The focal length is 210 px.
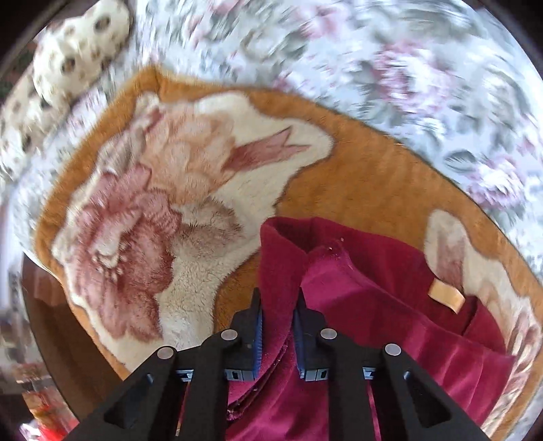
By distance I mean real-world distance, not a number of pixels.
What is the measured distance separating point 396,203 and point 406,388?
18.1 cm

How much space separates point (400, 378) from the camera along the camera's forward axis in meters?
0.049

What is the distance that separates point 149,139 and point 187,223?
0.163 m

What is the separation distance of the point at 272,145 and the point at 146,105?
28.9cm

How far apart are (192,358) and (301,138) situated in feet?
0.725

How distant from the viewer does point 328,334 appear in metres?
0.074

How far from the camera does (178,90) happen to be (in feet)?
0.905

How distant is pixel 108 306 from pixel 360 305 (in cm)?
30.1

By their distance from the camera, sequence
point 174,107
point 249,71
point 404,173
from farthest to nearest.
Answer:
point 174,107, point 249,71, point 404,173

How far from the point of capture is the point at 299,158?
0.204 m

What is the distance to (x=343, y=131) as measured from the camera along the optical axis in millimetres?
203

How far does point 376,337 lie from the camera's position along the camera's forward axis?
147mm

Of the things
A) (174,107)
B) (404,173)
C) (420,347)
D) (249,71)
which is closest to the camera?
(420,347)

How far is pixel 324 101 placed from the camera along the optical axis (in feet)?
0.674

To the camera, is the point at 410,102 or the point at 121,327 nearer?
the point at 410,102

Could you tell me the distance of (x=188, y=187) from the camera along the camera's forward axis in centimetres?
21.5

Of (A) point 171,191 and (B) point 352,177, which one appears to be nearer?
(B) point 352,177

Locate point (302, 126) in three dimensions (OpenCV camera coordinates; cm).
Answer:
(3.3, -12.9, 21.1)

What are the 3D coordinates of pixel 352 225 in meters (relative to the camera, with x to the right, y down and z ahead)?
(0.073, -0.014, 0.184)

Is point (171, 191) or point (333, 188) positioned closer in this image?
point (333, 188)

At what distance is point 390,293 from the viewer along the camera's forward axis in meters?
0.155

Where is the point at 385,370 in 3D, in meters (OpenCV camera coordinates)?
(0.040, 0.046, 0.056)

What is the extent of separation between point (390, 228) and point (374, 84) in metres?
0.149
